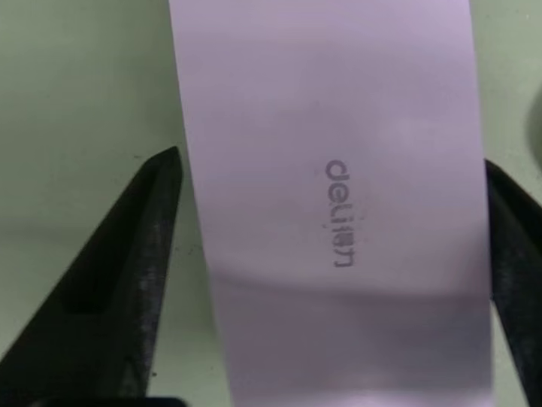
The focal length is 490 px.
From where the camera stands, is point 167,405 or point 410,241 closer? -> point 167,405
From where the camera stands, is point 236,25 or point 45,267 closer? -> point 236,25
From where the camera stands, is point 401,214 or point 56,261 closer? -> point 401,214
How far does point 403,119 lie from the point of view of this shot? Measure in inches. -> 3.9 inches
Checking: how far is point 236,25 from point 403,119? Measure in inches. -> 1.6 inches
